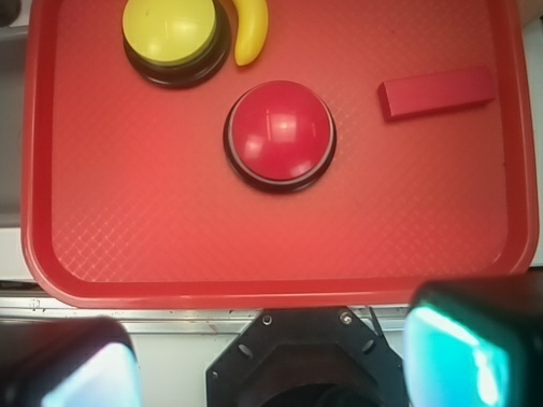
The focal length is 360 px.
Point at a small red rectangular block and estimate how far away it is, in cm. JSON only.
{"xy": [438, 93], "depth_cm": 29.1}
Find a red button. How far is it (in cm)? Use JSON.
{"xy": [281, 135], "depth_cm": 26.6}
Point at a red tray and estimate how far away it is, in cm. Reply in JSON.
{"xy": [162, 207], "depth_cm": 29.6}
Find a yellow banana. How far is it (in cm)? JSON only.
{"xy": [245, 8], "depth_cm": 28.4}
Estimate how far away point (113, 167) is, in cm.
29.7
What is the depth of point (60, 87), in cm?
29.8
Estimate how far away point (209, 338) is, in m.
0.307
